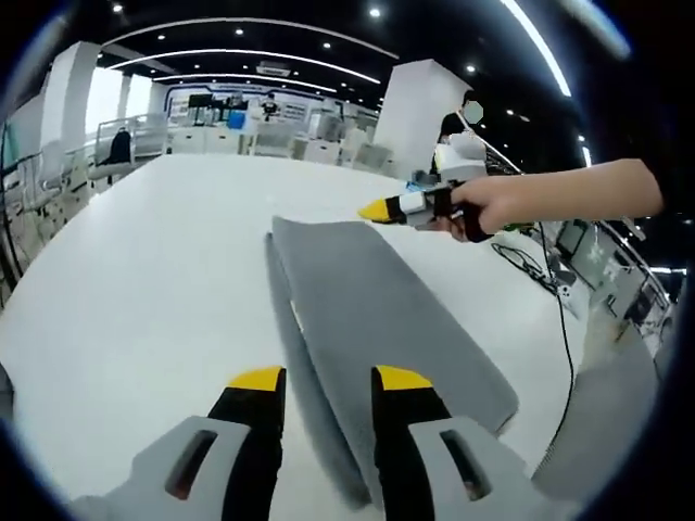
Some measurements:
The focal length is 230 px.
the point at (x=237, y=94) depth ... 14 feet
estimated depth of the point at (x=186, y=216) ... 1 foot
nearest pick (the point at (x=203, y=286), the point at (x=216, y=136)) ... The point at (x=203, y=286)
